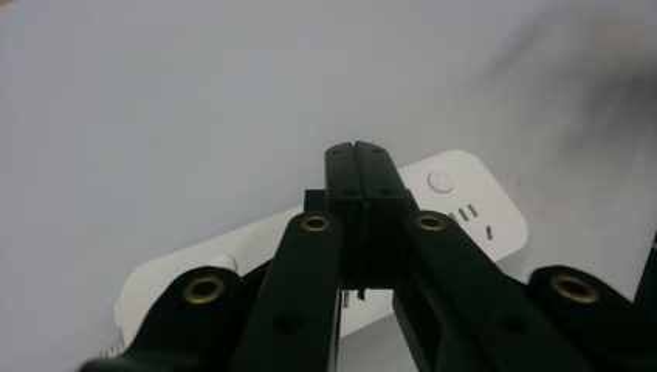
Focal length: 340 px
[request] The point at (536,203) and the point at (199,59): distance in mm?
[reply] 279
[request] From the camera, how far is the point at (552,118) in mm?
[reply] 264
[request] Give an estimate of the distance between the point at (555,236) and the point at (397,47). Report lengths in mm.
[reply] 196
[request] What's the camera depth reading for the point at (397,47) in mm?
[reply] 298
